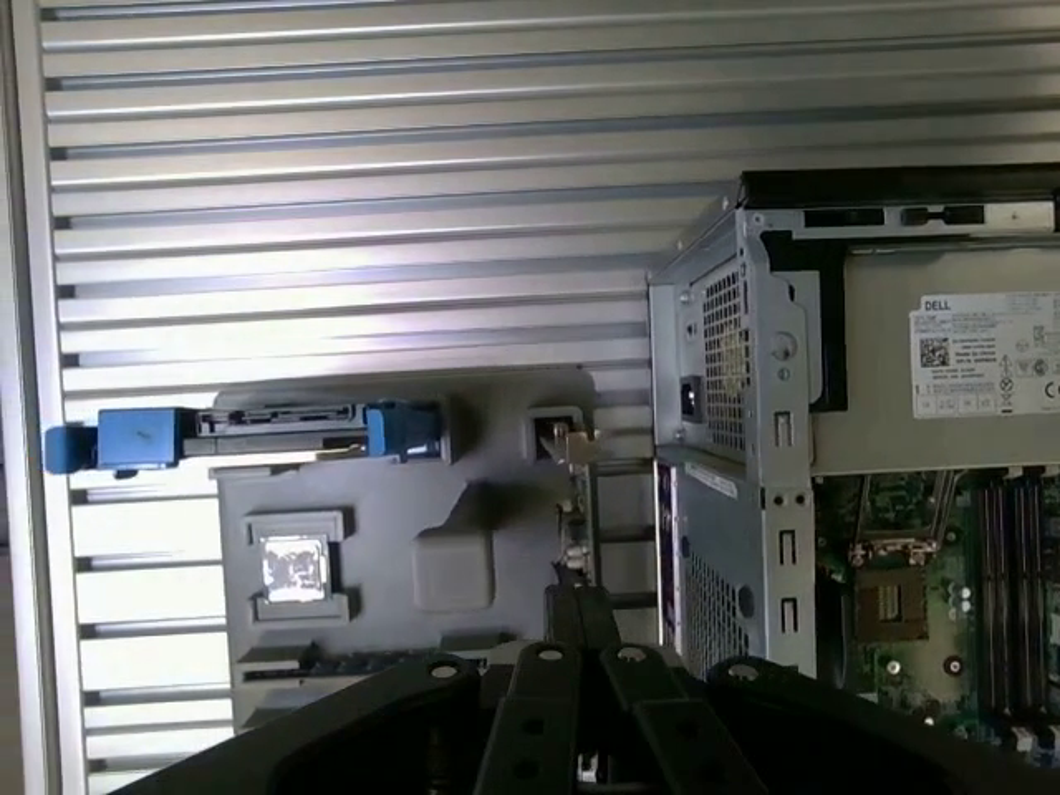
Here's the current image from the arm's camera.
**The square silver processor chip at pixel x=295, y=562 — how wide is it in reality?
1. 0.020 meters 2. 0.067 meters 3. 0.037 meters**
3

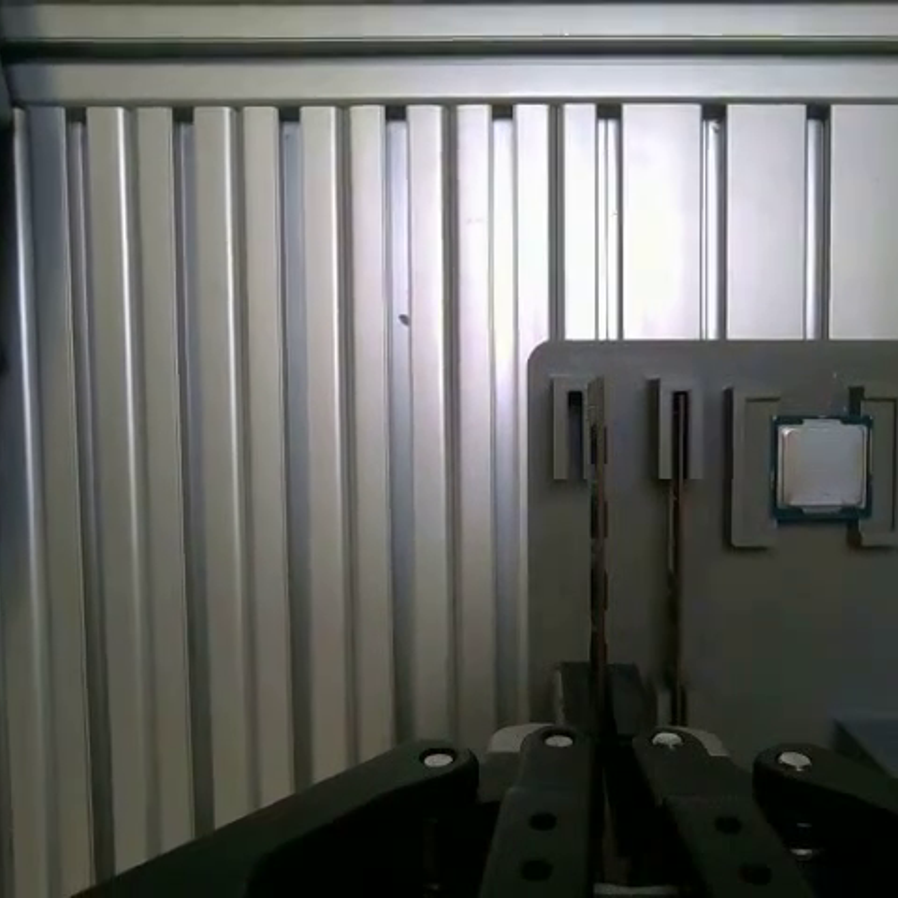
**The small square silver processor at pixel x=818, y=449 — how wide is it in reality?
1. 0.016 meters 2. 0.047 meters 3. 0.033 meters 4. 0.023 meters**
3

